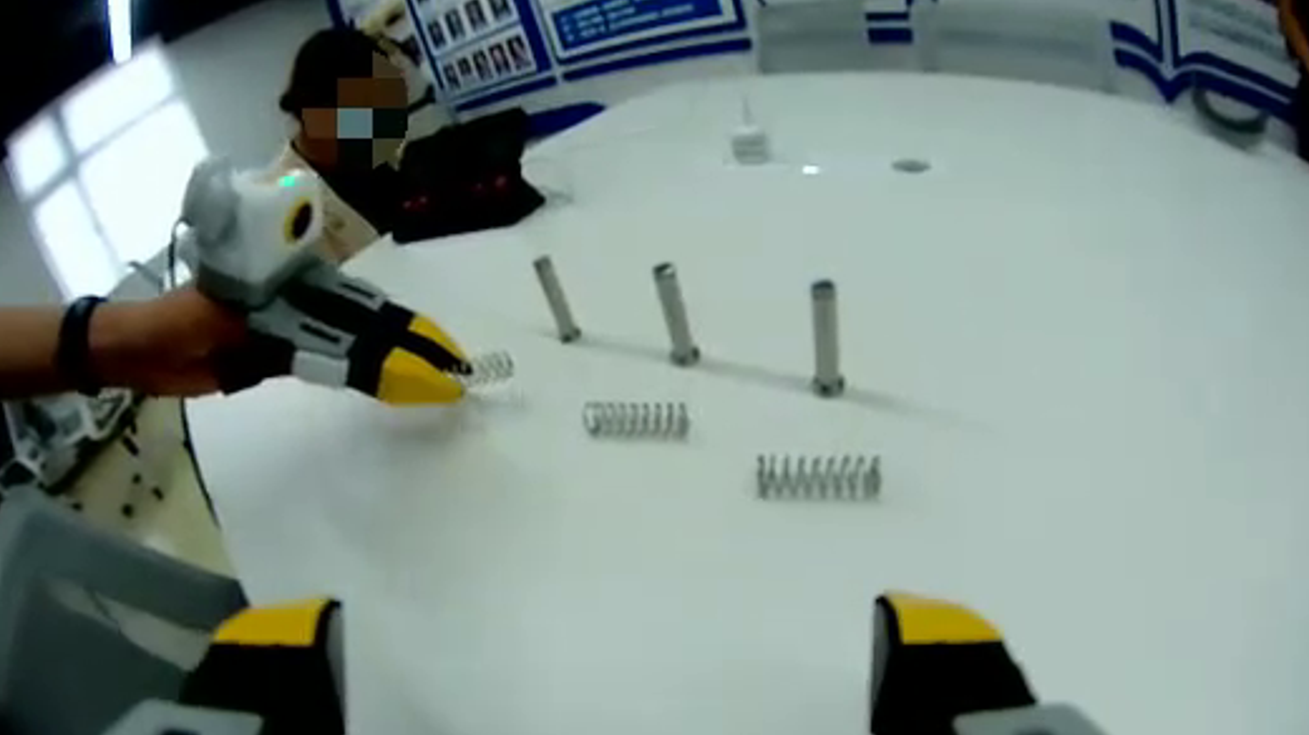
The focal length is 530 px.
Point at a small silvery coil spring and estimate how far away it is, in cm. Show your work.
Pixel: (610, 419)
Edge pixels: (582, 419), (688, 419)
Size in pixels = 688 - 582 = 106 px
True size ≈ 5.3 cm
Distance = focal length · true size / size in pixels = 530 · 5.3 / 106 = 26.5 cm
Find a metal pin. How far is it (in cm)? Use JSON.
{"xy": [683, 351], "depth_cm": 28.7}
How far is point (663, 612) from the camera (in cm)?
17.6
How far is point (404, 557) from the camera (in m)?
0.230
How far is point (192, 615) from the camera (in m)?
0.205
